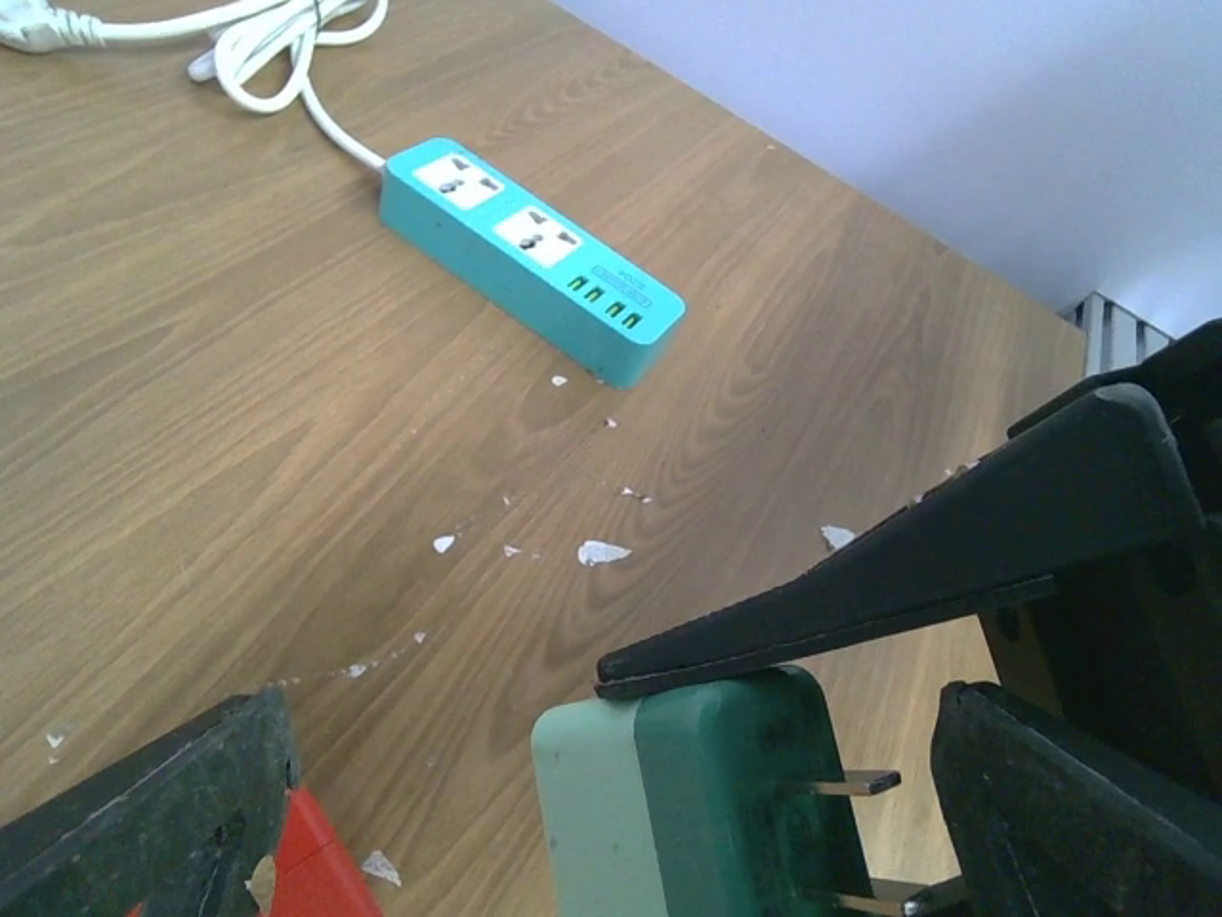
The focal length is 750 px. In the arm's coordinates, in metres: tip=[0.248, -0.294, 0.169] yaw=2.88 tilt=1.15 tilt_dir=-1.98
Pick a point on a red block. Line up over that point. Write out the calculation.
Red block: pixel (316, 866)
Spot straight below the gripper: (579, 771)
Offset right in the image ≈ -0.033 m
Offset up in the image ≈ 0.000 m
Image right, in the arm's axes = (cos(yaw), sin(yaw)) = (cos(2.88), sin(2.88)) = (-0.966, 0.259)
Image up, in the arm's axes = (-sin(yaw), cos(yaw)) = (-0.259, -0.966)
Move = offset right × image right + offset up × image up = -0.033 × (-0.966, 0.259) + 0.000 × (-0.259, -0.966) = (0.032, -0.009) m
Target = tip + move = (0.248, -0.294) + (0.032, -0.009) = (0.280, -0.303) m
Length of the move = √(0.032² + (-0.009)²) = 0.033 m
Lined up to begin with (within 0.02 m)? 0.033 ≥ 0.02, so no
